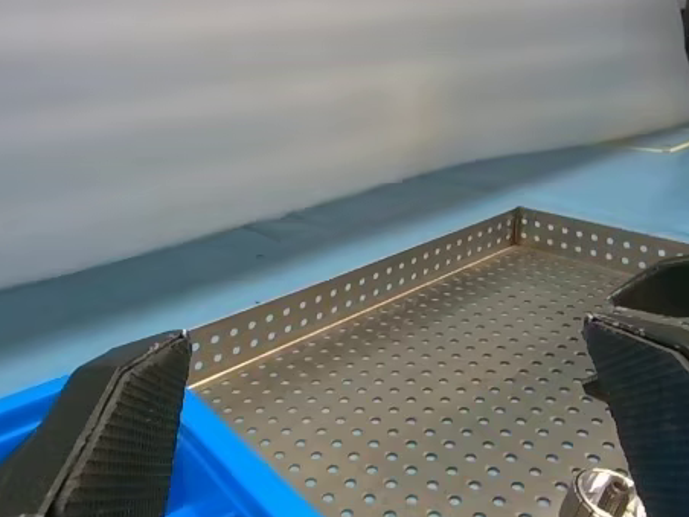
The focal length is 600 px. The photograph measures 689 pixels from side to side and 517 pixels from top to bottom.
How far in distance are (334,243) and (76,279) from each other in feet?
0.88

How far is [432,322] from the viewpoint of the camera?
0.47 m

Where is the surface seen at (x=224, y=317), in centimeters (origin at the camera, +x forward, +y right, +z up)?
(41.0, -8.1, -4.1)

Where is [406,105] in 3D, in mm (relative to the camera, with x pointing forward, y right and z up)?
(844, 87, 213)

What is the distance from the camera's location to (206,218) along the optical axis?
0.71 meters

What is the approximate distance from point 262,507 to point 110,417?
16.1cm

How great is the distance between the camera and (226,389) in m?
0.40

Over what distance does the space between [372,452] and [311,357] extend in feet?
0.37

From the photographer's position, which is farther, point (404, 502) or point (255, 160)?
point (255, 160)

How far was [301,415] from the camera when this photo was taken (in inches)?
14.14

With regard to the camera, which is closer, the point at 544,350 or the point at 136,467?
the point at 136,467

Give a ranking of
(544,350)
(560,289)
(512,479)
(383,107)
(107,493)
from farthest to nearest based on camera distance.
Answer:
1. (383,107)
2. (560,289)
3. (544,350)
4. (512,479)
5. (107,493)

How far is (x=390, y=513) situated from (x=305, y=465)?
5.7cm

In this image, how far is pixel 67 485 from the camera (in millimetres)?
63

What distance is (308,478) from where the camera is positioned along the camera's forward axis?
1.021 ft

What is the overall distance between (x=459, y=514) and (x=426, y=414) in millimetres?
81

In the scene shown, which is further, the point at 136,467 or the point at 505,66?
the point at 505,66

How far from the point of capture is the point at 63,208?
60.9cm

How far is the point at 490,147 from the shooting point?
0.95 metres

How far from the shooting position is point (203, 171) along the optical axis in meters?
0.69

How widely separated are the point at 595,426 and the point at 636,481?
27.3 centimetres

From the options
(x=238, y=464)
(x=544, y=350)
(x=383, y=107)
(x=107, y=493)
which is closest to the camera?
(x=107, y=493)

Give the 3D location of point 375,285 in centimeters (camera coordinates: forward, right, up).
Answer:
(49.5, 2.6, -2.3)
